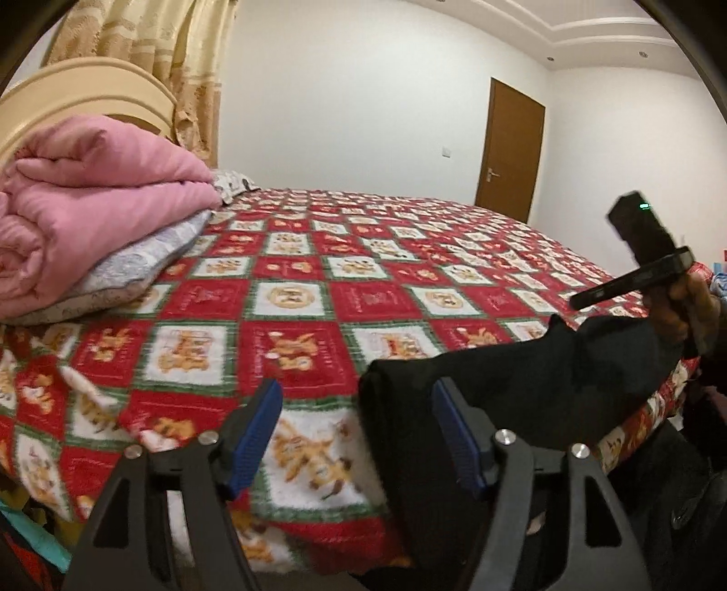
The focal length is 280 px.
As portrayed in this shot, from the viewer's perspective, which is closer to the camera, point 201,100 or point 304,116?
point 201,100

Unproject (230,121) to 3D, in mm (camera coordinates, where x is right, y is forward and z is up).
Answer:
(-1031, 1731, 1552)

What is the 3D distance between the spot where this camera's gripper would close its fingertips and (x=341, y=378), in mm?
87

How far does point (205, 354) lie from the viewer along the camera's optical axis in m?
0.210

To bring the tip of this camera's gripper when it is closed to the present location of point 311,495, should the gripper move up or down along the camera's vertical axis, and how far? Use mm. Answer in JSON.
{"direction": "down", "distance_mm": 72}

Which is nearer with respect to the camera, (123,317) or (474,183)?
(123,317)

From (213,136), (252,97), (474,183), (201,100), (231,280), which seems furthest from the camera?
(474,183)

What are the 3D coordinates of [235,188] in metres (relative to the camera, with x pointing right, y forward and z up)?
(-0.484, 0.968, 0.489)

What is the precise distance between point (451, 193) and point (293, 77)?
188.0 cm

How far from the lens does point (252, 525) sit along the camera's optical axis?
11.2 cm

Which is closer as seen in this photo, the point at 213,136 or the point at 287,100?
the point at 213,136

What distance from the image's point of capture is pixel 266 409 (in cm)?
9.3

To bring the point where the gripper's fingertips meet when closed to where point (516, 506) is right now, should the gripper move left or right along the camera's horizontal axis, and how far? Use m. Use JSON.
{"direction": "right", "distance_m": 0.038}

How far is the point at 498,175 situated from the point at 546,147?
2.962 feet

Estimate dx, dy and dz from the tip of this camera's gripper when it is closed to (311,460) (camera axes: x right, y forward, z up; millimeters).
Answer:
(-27, 22, -58)

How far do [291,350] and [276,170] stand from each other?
89.63 inches

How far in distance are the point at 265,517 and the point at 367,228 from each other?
0.627 m

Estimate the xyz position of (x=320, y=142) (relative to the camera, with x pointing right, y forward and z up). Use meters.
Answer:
(-0.297, 2.029, 1.413)

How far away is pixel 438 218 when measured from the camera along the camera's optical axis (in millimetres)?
1003

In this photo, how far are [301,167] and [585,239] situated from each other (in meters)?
2.840

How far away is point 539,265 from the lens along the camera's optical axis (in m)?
0.634

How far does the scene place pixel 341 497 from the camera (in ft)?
0.441

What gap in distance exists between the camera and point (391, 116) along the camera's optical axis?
6.651ft

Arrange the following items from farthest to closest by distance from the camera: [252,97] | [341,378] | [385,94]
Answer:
[385,94] > [252,97] > [341,378]

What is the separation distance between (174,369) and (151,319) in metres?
0.090

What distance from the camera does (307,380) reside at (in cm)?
20.8

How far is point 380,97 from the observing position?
191.3 centimetres
